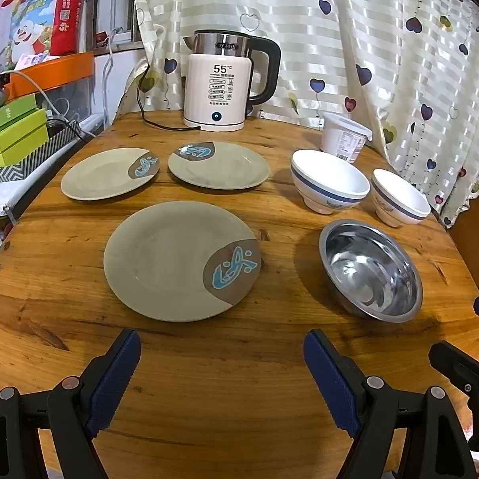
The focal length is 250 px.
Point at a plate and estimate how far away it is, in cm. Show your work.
Pixel: (178, 261)
Endpoints: (103, 261), (261, 261)
Size in pixels = 261 - 103 = 158 px
True size: about 14.8 cm
Depth = focal length * true size / size in pixels = 250 * 14.8 / 158 = 23.4 cm
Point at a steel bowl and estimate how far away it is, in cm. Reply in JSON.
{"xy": [375, 279], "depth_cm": 24.0}
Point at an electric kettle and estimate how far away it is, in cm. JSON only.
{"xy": [218, 103], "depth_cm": 42.9}
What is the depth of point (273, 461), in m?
0.130
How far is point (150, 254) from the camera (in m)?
0.232
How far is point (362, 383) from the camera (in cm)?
6.9
